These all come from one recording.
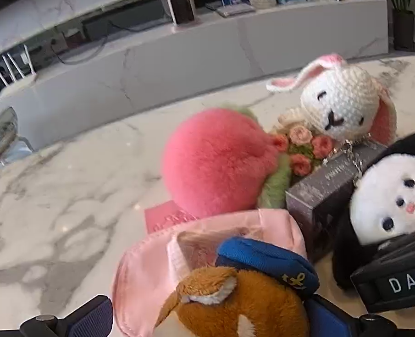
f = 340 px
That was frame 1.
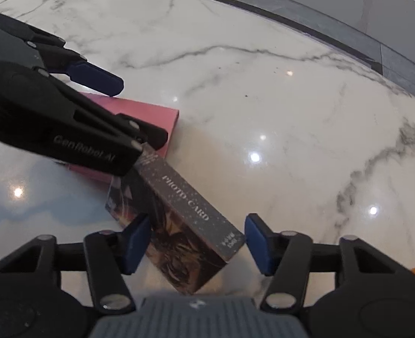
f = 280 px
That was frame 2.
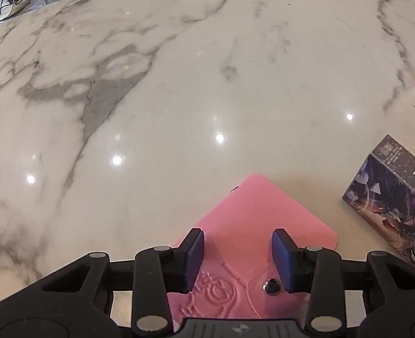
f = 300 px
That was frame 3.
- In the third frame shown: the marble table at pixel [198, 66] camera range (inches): 10.9
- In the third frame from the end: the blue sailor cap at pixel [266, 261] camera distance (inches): 5.1
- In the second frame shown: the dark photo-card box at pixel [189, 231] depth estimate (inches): 5.0
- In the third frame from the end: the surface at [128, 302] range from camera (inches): 7.7
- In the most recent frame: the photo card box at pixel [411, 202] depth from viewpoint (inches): 5.3
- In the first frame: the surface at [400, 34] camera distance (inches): 60.9
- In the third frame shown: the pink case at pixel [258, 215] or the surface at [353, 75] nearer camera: pink case at pixel [258, 215]
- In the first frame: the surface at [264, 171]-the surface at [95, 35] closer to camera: surface at [264, 171]
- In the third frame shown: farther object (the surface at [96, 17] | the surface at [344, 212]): surface at [96, 17]
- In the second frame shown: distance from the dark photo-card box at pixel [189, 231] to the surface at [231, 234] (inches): 0.8
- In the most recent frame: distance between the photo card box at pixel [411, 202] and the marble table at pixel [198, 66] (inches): 8.7
